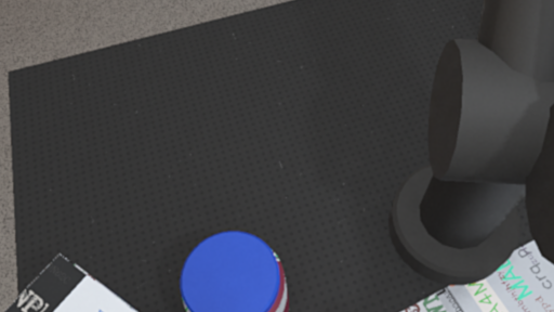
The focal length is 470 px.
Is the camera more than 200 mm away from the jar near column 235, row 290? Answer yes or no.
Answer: Yes
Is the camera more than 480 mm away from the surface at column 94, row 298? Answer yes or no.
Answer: No
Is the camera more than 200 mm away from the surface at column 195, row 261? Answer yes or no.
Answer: Yes
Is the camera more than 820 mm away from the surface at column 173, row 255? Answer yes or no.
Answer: No
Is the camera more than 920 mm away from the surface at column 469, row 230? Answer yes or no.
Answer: No
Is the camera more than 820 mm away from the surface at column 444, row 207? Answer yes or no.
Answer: No
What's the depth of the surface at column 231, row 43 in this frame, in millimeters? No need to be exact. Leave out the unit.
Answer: 632
